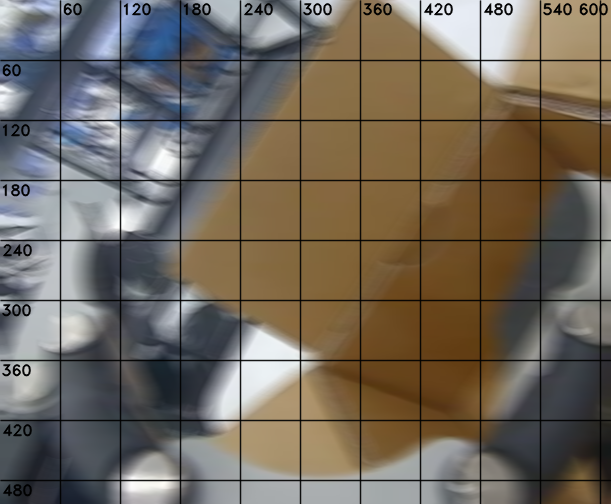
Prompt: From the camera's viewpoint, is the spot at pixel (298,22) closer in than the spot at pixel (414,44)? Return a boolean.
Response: false

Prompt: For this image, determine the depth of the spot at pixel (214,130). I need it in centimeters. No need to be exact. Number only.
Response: 114

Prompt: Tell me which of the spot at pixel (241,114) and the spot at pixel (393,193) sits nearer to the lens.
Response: spot at pixel (393,193)

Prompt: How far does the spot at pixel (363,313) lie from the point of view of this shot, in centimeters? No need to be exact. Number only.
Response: 35

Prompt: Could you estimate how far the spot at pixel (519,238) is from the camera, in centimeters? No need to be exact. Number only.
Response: 35

